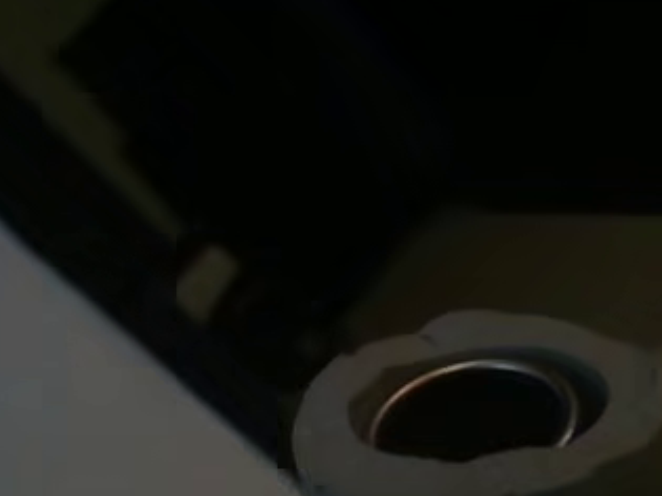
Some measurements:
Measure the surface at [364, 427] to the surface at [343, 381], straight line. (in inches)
roughly 0.2 inches
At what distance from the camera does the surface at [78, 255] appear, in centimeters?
roughly 45.0 centimeters
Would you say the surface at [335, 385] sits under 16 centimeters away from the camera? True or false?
true
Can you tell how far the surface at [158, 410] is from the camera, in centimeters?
roughly 43.7 centimeters
